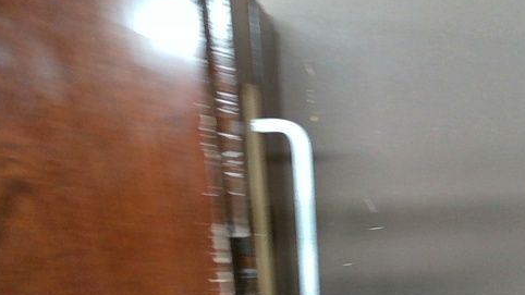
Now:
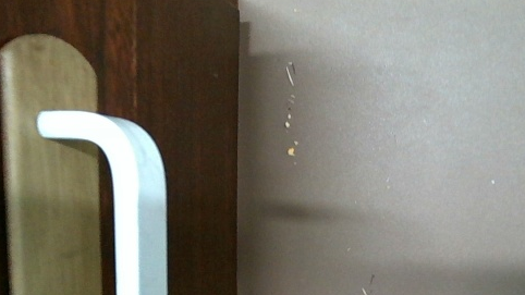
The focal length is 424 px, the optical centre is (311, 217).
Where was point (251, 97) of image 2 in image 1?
[280, 83]
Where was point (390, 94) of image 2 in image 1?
[374, 79]
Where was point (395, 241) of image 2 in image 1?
[382, 167]
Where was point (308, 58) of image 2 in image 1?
[320, 57]
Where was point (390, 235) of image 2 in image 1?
[379, 165]
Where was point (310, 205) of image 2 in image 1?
[327, 151]
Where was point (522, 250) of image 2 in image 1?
[451, 164]
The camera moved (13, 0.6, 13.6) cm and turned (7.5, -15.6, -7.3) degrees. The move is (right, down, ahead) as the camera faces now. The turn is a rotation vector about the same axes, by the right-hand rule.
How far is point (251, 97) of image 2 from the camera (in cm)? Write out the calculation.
Match in image 1: (280, 83)
Lens distortion: small
Corrected for the turn = (280, 83) rotated by (-7.5, 15.6, 7.3) degrees = (409, 144)
Disparity in x = 409 - 251 = 158 px
Pixels from centre = 409 - 311 = 98 px
Depth = (focal length · move right - pixels from centre · move ahead) / disparity = (424 · 13 - 98 · 13.6) / 158 = (5512 - 1332.8) / 158 = 4179.2 / 158 = 26.5 cm
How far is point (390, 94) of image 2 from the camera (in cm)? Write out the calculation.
Match in image 1: (374, 79)
Lens distortion: small
Corrected for the turn = (374, 79) rotated by (-7.5, 15.6, 7.3) degrees = (511, 146)
Disparity in x = 511 - 390 = 121 px
Pixels from centre = 511 - 311 = 200 px
Depth = (focal length · move right - pixels from centre · move ahead) / disparity = (424 · 13 - 200 · 13.6) / 121 = (5512 - 2720) / 121 = 2792 / 121 = 23.1 cm
